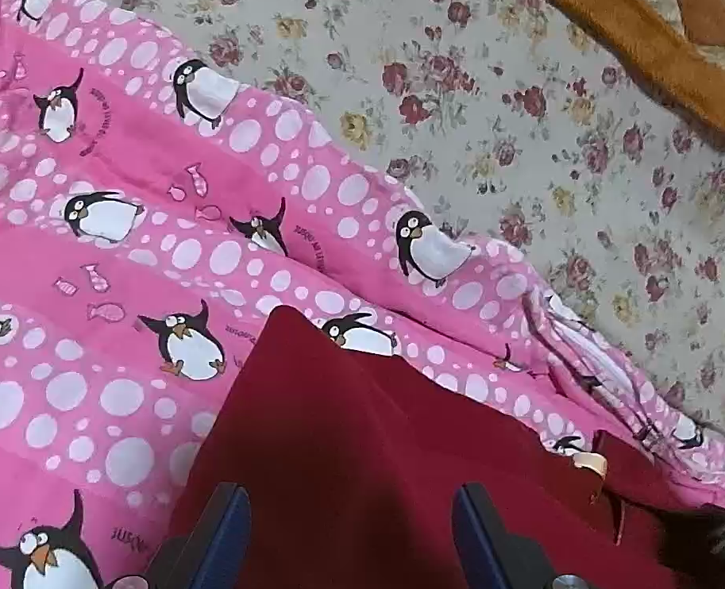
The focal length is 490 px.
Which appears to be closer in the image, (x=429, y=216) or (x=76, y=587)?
(x=76, y=587)

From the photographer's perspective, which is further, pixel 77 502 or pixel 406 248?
pixel 406 248

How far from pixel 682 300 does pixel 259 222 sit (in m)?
0.376

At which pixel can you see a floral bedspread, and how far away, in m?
[511, 113], 0.353 m

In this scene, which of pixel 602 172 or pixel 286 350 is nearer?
pixel 286 350

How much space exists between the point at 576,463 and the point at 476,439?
76mm

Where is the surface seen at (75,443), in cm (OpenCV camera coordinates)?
(-11.2, 5.5, 16.1)

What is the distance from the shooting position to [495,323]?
0.344 meters

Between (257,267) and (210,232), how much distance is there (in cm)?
3.9

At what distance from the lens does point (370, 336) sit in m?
0.323

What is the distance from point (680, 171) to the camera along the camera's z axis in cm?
38.3

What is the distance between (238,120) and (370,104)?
97 mm

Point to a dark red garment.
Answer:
[399,549]

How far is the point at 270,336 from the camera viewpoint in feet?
0.751

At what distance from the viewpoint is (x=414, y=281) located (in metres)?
0.326

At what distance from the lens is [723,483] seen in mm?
383

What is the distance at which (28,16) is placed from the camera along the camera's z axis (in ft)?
0.906

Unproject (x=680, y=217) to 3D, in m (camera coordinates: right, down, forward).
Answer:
(0.306, -0.086, 0.401)

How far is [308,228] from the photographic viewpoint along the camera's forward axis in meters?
0.321
